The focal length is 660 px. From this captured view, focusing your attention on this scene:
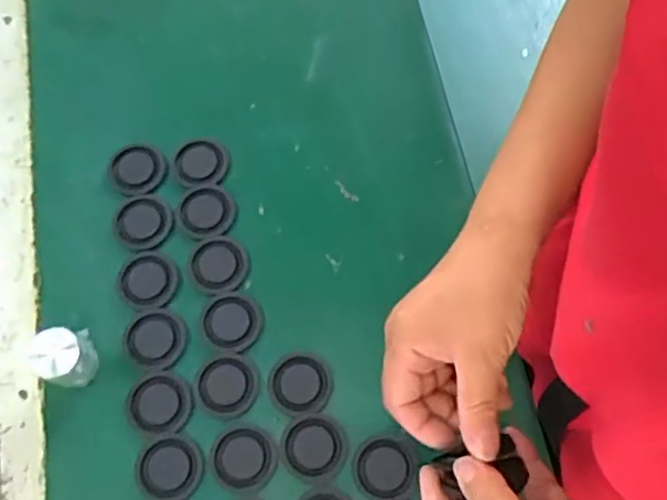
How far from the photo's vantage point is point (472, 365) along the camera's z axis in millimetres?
351

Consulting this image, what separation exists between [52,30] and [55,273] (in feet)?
0.73

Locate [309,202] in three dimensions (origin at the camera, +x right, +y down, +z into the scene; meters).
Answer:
(-0.020, -0.039, 0.533)

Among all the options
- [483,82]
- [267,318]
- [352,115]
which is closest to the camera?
[267,318]

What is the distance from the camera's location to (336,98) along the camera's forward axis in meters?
0.56

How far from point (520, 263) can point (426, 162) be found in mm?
207

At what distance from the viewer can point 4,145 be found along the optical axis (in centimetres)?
55.8

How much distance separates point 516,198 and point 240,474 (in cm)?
26.8

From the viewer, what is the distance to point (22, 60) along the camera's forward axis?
0.59 meters

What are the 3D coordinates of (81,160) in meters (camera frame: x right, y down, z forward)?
(-0.208, -0.074, 0.548)

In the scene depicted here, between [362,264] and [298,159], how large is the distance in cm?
10.5

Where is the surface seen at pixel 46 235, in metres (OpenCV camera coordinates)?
(-0.229, -0.012, 0.533)

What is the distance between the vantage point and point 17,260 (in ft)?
1.73

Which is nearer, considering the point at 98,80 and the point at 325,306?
the point at 325,306

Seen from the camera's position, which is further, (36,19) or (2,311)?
(36,19)

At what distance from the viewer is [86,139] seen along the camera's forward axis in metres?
0.55

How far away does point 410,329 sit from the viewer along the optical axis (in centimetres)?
36.1

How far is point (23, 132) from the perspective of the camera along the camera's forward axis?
1.838 ft

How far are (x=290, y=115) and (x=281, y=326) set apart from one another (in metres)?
0.18

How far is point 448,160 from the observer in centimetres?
53.8

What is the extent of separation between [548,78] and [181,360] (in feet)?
1.04

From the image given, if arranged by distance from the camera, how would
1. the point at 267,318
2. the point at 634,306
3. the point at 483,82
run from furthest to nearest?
the point at 483,82, the point at 267,318, the point at 634,306

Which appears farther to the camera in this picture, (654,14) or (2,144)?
(2,144)
